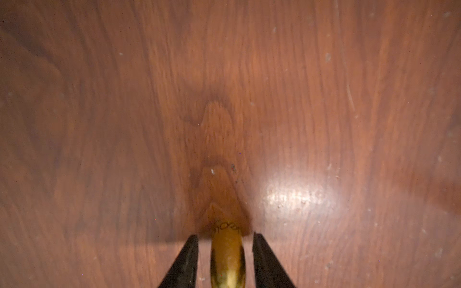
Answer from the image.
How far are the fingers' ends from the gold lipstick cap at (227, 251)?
1.3 cm
